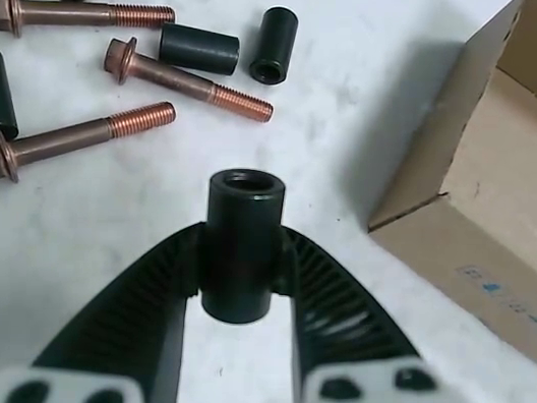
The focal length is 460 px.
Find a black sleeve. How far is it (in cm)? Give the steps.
Pixel: (240, 245)
Opposite edges: (244, 169), (244, 324)
Apparent size = 324 - 169 = 155 px
Real size ~ 4.2 cm
Distance = focal length * real size / apparent size = 460 * 4.2 / 155 = 12.5 cm
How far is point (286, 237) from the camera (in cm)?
12.5
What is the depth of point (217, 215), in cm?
11.6
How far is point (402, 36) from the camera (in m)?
0.256
